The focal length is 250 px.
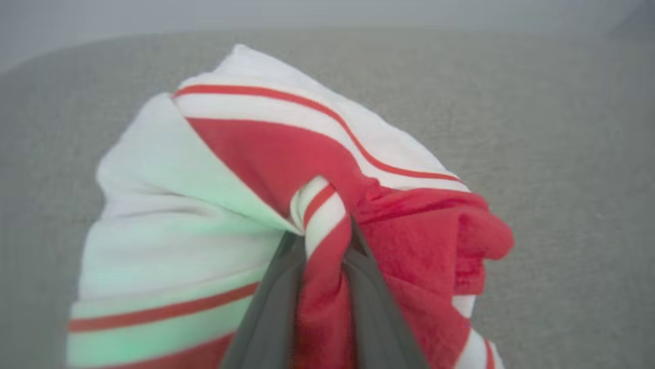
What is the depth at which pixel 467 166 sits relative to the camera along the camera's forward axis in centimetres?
18.0

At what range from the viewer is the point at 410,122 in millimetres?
200

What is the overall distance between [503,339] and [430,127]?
0.473 ft

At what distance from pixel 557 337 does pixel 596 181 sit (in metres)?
0.122

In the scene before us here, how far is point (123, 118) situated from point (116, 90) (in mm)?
42

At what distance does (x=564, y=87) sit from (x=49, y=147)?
0.469 m

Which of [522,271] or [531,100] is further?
[531,100]

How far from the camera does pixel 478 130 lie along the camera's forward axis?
19.6 cm

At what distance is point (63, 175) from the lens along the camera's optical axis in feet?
0.624

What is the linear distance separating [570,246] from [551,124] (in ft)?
0.343

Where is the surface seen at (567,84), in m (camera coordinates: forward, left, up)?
(0.228, -0.231, 0.088)

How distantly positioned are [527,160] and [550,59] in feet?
0.494

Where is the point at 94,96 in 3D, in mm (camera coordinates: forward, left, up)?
(230, 222, 77)

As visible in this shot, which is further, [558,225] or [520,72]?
[520,72]

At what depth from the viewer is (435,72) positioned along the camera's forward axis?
22.9 centimetres

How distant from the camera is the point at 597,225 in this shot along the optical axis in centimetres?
16.1

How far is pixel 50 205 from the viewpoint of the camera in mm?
178

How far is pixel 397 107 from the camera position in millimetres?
207

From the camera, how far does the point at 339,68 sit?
0.741 feet

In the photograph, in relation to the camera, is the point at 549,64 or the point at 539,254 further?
the point at 549,64

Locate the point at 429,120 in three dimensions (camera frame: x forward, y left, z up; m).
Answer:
(0.201, -0.083, 0.046)
